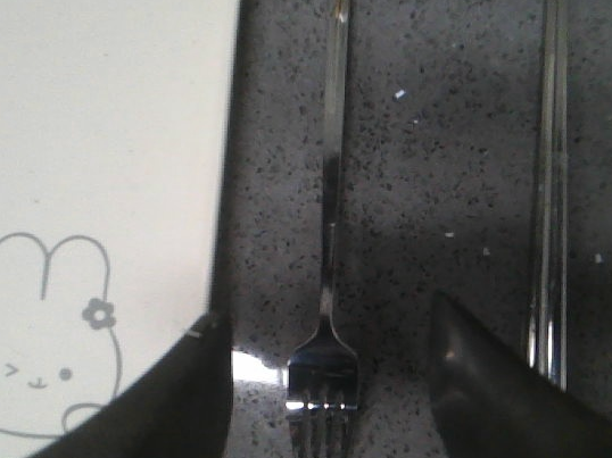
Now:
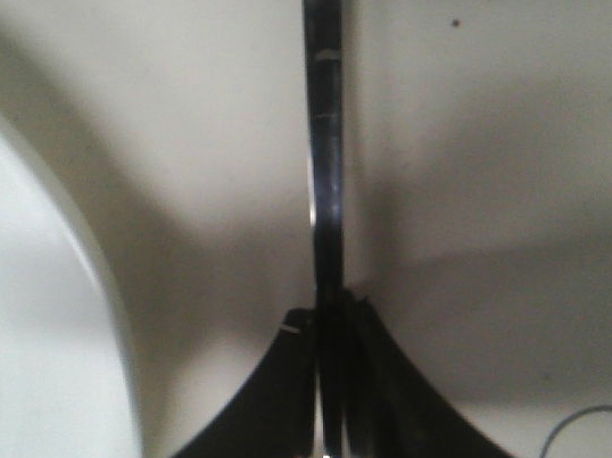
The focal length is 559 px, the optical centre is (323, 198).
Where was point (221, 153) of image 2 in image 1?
out of view
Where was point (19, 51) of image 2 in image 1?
out of view
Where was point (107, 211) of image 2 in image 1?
out of view
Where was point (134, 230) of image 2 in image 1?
out of view
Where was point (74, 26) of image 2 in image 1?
out of view
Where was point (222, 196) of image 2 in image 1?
out of view
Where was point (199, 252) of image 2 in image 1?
out of view
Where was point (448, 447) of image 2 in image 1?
on the gripper
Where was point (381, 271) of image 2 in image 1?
out of view
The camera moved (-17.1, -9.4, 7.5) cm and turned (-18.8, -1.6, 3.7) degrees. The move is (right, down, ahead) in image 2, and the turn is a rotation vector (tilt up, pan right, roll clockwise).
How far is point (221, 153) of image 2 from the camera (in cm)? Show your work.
In image 1: out of view, so can't triangulate
Depth ≈ 11.6 cm
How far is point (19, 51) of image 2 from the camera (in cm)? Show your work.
In image 1: out of view, so can't triangulate
Depth ≈ 11.2 cm
